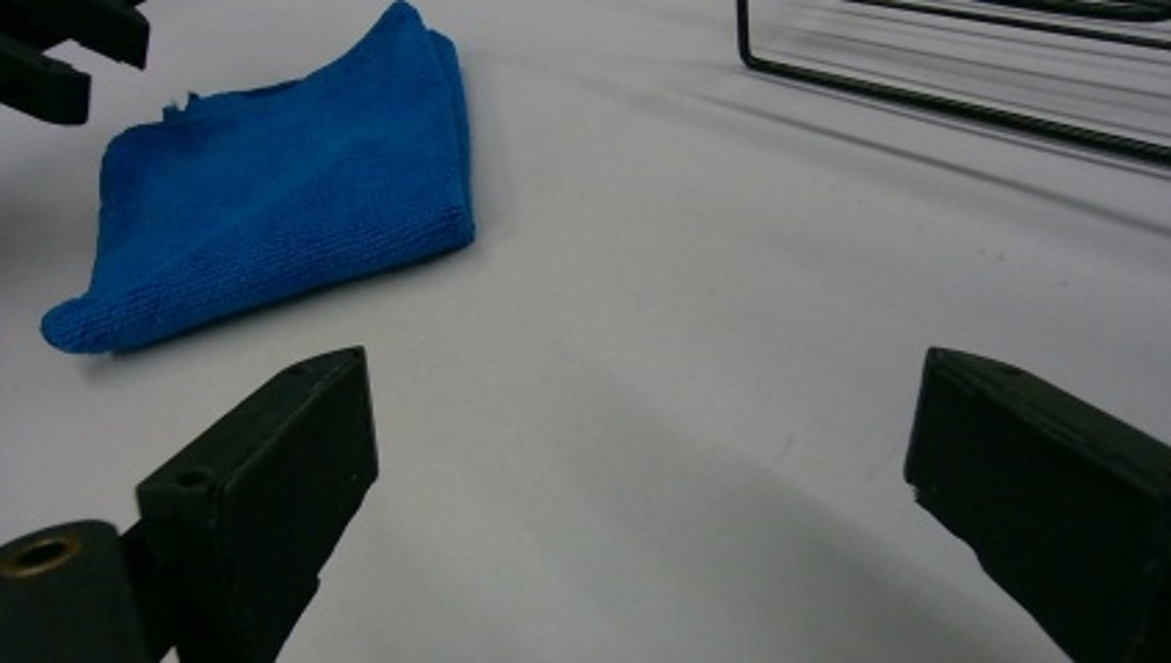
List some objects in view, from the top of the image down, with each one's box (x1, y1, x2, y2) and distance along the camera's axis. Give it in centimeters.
1. black wire rack: [737, 0, 1171, 169]; 19.9 cm
2. blue cloth: [41, 3, 475, 354]; 23.0 cm

